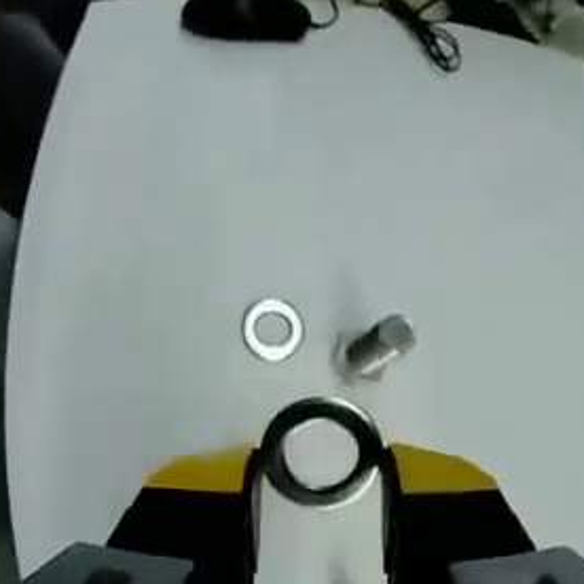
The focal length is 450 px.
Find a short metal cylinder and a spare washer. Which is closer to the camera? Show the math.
Short metal cylinder: pixel (377, 345), depth ≈ 20.4 cm
Spare washer: pixel (274, 331), depth ≈ 25.9 cm
Comparison: 20.4 < 25.9
Answer: short metal cylinder
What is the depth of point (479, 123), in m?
0.37
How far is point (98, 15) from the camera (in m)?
0.35
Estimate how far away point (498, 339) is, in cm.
28.4
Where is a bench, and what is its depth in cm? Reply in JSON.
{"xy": [551, 231], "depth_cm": 33.3}
